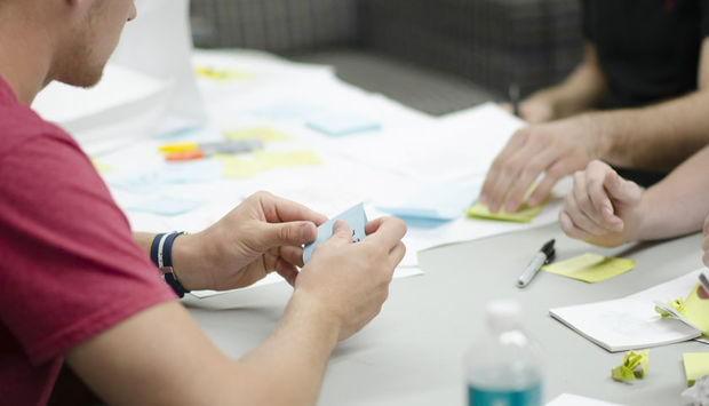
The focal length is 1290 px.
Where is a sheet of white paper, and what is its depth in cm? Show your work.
Position in the image: (279, 279)
Edges: (190, 293), (419, 270)
Size in the image = √((419 - 190)² + (293 - 270)²) = 230 px
True size ≈ 23.9 cm
Depth = focal length × true size / size in the image = 1290 × 23.9 / 230 = 134.0 cm
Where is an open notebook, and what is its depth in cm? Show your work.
Position in the image: (631, 318)
Edges: (551, 316), (695, 284)
Size in the image = √((695 - 551)² + (316 - 284)²) = 148 px
True size ≈ 13.8 cm
Depth = focal length × true size / size in the image = 1290 × 13.8 / 148 = 120.3 cm
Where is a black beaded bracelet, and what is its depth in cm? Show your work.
Position in the image: (166, 260)
Edges: (159, 235), (178, 296)
Size in the image = √((178 - 159)² + (296 - 235)²) = 64 px
True size ≈ 6.5 cm
Depth = focal length × true size / size in the image = 1290 × 6.5 / 64 = 131.0 cm
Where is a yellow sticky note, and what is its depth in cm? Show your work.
Position in the image: (590, 268)
Edges: (542, 269), (634, 265)
Size in the image = √((634 - 542)² + (269 - 265)²) = 92 px
True size ≈ 9.4 cm
Depth = focal length × true size / size in the image = 1290 × 9.4 / 92 = 131.8 cm
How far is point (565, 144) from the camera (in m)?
1.52
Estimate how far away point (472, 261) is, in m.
1.36
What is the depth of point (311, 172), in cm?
164.1
